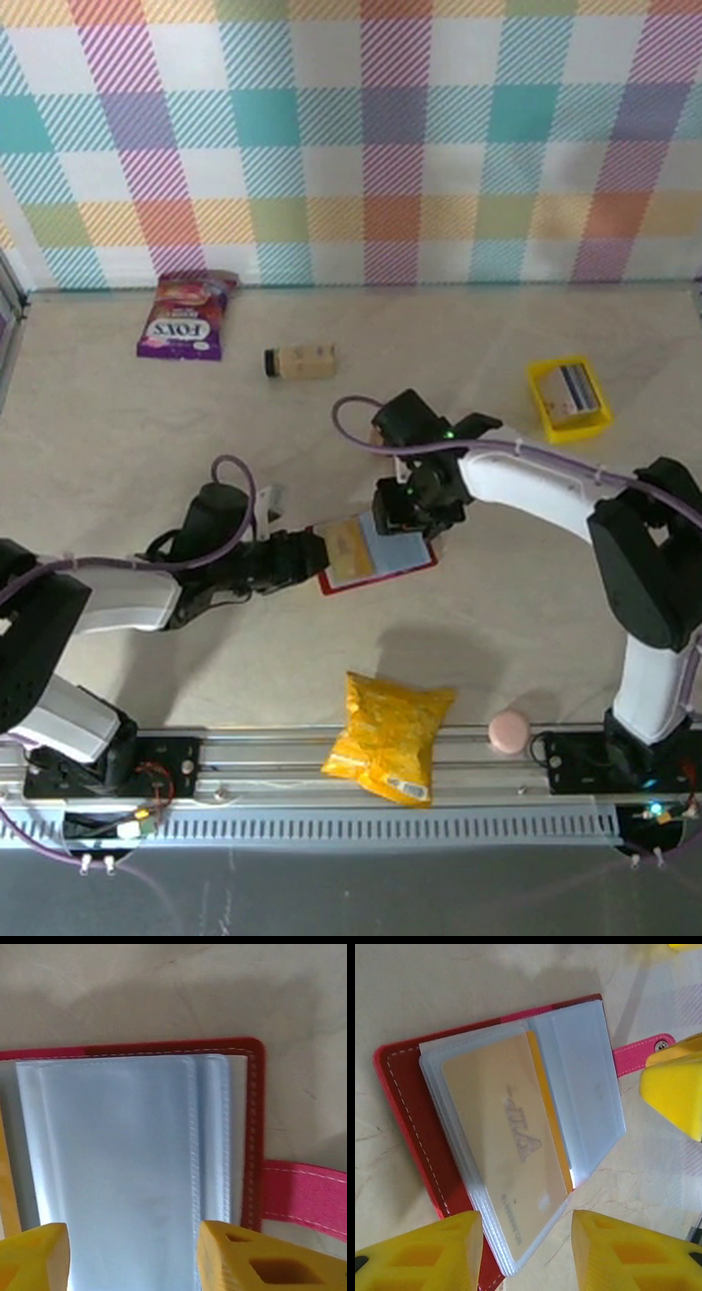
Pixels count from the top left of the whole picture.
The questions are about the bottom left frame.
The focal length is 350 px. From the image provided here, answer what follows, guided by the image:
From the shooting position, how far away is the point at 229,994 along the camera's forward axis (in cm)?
11.1

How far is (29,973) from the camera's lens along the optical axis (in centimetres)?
11.3

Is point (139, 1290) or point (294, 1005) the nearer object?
point (294, 1005)

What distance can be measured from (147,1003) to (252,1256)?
0.080m

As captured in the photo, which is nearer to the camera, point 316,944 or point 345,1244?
point 316,944

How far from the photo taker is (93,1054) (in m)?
0.118

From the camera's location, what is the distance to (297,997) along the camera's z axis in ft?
0.359

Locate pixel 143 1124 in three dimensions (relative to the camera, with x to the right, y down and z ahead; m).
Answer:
(-0.010, 0.002, 0.114)

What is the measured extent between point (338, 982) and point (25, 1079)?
0.101 m

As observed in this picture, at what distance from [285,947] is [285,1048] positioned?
3.0 centimetres

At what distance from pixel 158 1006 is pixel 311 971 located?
0.150 feet

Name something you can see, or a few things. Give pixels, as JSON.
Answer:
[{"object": "empty clear pocket", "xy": [122, 1180]}]

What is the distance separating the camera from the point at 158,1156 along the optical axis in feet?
0.382

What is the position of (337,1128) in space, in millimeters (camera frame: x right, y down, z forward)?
(52, 3, 119)

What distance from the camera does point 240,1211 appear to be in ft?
0.407

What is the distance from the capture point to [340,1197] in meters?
0.120

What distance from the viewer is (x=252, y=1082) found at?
11.4cm

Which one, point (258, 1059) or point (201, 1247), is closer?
point (201, 1247)
